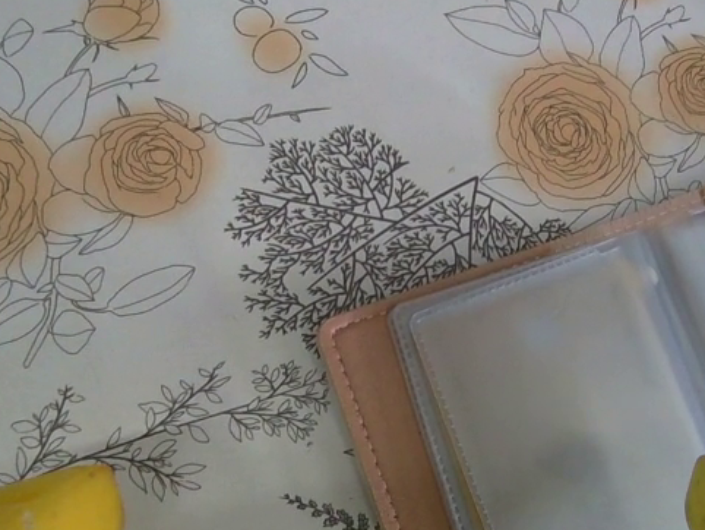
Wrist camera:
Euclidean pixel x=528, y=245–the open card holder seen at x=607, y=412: 4.4 centimetres
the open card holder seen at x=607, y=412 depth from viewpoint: 13.1 centimetres
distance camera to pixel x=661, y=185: 14.4 centimetres
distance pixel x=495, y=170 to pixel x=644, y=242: 4.2 centimetres
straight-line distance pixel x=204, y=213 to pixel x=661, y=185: 11.6 centimetres
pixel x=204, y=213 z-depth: 13.7 centimetres
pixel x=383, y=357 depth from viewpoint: 12.7 centimetres
